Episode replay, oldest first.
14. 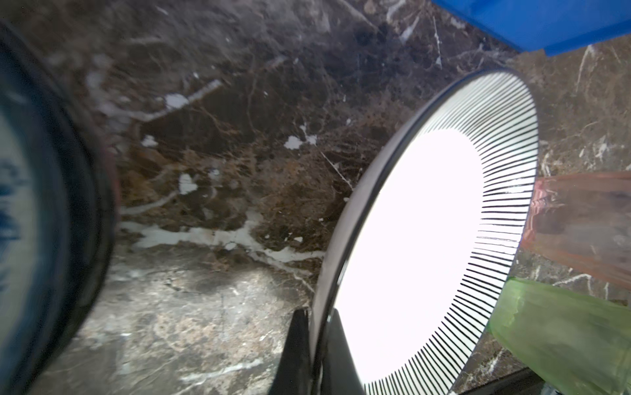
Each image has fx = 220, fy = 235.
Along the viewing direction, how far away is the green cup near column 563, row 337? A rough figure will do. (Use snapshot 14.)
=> 16cm
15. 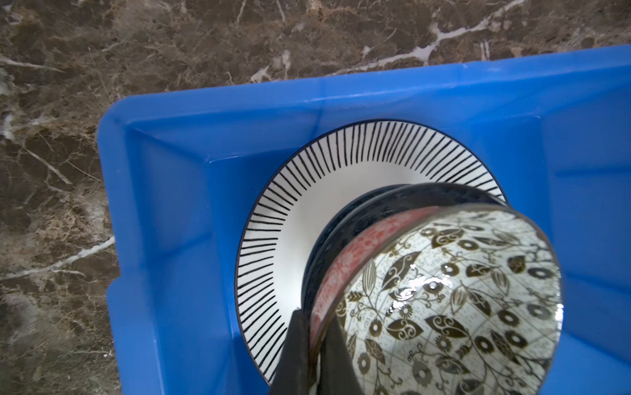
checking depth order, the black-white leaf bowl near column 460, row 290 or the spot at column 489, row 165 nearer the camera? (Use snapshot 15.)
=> the black-white leaf bowl near column 460, row 290
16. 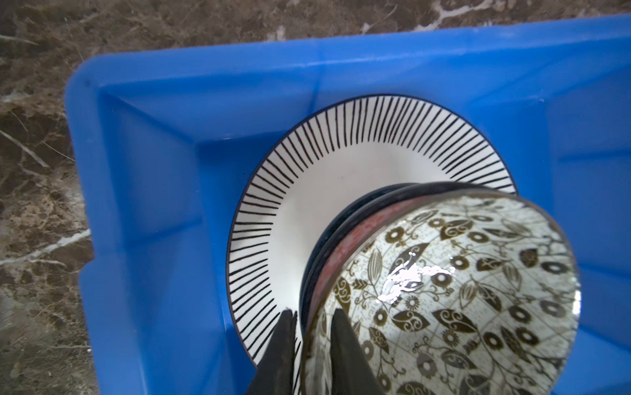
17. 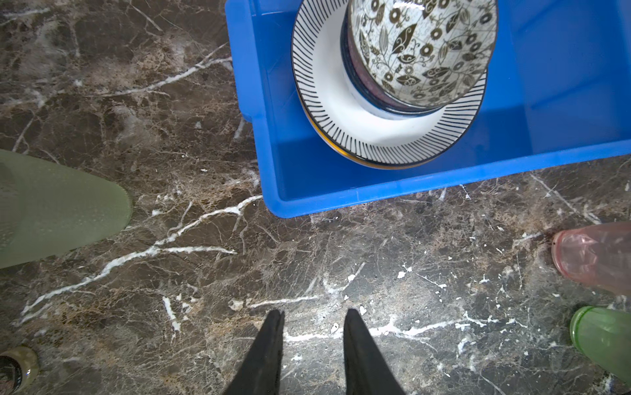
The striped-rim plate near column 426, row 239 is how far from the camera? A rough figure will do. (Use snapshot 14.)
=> 16cm
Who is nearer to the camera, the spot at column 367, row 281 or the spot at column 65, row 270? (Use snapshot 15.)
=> the spot at column 367, row 281
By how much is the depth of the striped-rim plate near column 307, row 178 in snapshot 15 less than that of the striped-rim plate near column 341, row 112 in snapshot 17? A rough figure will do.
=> 8cm
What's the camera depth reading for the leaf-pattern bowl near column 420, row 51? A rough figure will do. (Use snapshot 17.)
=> 21cm
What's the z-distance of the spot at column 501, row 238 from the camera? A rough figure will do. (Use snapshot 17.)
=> 29cm
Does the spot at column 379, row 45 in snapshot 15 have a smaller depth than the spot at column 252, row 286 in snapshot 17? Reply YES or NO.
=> YES
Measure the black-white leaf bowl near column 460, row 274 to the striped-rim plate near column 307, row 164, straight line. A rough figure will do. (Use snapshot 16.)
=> 11cm
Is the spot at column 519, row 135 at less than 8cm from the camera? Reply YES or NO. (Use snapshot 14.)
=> NO
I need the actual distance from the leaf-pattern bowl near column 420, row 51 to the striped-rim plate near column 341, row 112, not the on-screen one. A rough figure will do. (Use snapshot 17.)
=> 9cm
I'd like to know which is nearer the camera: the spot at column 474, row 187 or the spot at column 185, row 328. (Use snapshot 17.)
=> the spot at column 185, row 328
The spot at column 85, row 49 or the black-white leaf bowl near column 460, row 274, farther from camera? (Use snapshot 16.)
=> the spot at column 85, row 49
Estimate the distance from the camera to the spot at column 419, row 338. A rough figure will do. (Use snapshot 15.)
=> 13cm
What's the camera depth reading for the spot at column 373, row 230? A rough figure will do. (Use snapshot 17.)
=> 28cm
